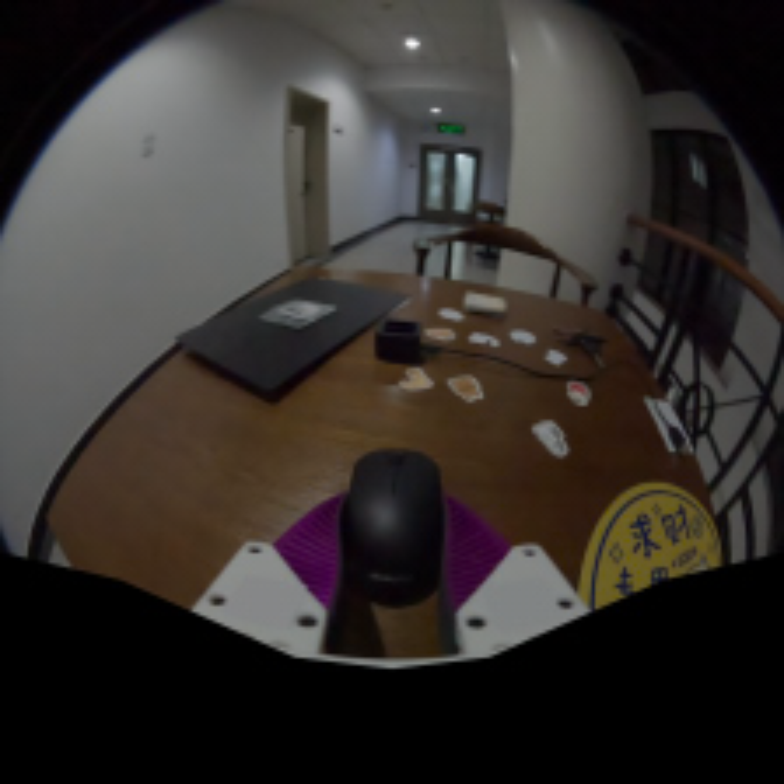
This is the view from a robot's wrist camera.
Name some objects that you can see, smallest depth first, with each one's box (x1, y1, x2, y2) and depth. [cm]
- paper sticker: [532, 420, 570, 458], 25.9 cm
- paper sticker: [567, 382, 592, 406], 31.0 cm
- paper sticker: [448, 374, 483, 402], 31.6 cm
- paper sticker: [399, 368, 434, 392], 32.2 cm
- small black box: [374, 318, 424, 364], 33.7 cm
- black laptop: [178, 280, 406, 402], 35.3 cm
- paper sticker: [546, 350, 567, 368], 37.0 cm
- paper sticker: [511, 329, 536, 346], 41.2 cm
- paper sticker: [259, 301, 336, 329], 42.3 cm
- wooden chair: [413, 224, 598, 308], 109.1 cm

